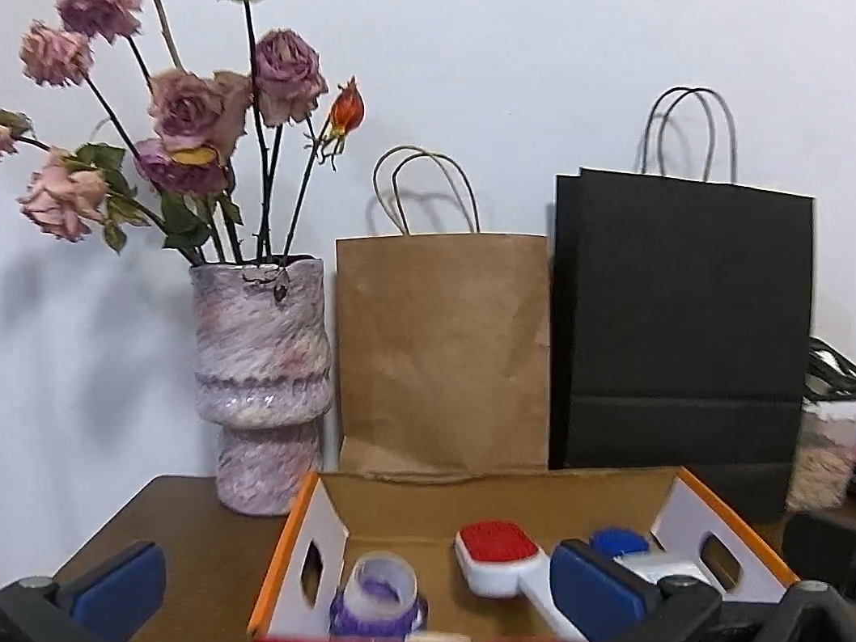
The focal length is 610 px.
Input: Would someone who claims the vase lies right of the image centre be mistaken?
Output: yes
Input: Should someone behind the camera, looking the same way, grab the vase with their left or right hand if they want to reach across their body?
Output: right
